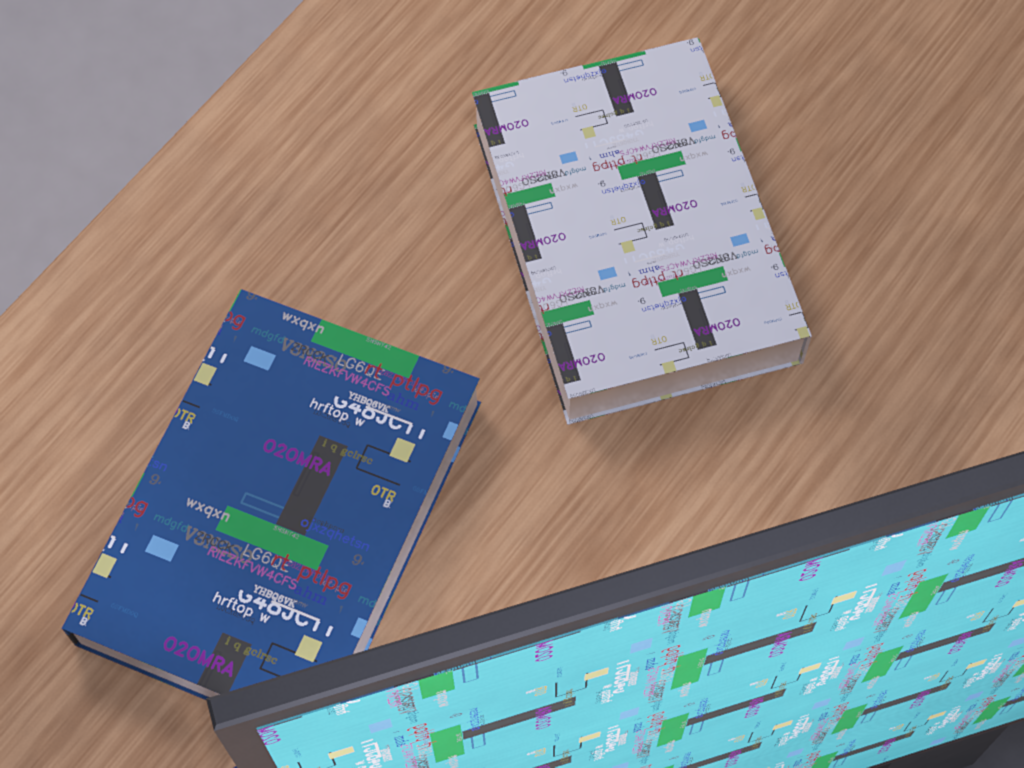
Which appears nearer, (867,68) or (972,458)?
(972,458)

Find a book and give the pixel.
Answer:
(637,231)

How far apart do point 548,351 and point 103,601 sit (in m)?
0.261

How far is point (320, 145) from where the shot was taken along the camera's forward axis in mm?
1057

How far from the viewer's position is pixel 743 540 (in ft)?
1.496

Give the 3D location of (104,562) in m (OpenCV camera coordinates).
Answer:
(-0.198, 0.087, 0.927)

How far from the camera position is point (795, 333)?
0.969m

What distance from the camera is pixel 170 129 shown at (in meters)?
1.881

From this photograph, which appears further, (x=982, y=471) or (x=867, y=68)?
(x=867, y=68)

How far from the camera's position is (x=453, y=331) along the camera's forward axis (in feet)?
3.312

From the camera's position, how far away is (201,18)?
1934 millimetres

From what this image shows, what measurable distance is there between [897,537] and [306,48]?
689mm

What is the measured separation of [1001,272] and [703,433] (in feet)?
0.614

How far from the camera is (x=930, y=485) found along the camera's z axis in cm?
46.1

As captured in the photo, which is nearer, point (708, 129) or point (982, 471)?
point (982, 471)

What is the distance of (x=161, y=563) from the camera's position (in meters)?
0.926

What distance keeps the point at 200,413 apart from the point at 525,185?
0.682ft

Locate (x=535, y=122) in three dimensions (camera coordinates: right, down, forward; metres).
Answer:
(0.013, -0.140, 1.022)
